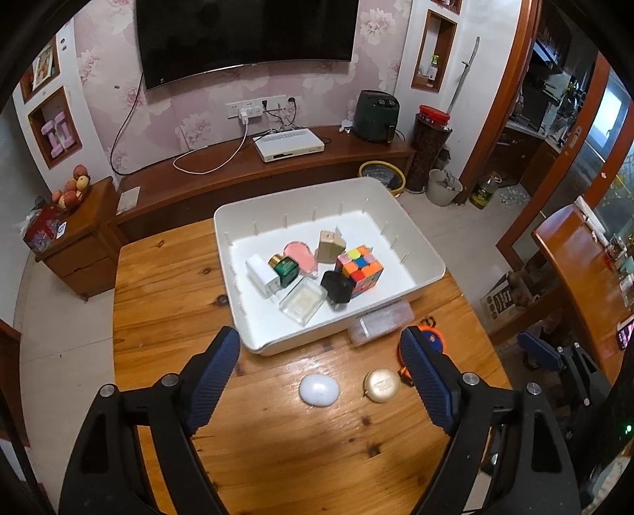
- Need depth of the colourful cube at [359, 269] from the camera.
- 36.2 centimetres.
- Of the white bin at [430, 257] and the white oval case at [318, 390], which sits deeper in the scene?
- The white bin.
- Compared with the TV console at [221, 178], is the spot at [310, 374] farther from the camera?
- No.
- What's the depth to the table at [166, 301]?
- 35.7 centimetres.
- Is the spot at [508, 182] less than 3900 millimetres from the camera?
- Yes.
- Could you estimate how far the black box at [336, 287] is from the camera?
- 35.4 centimetres.
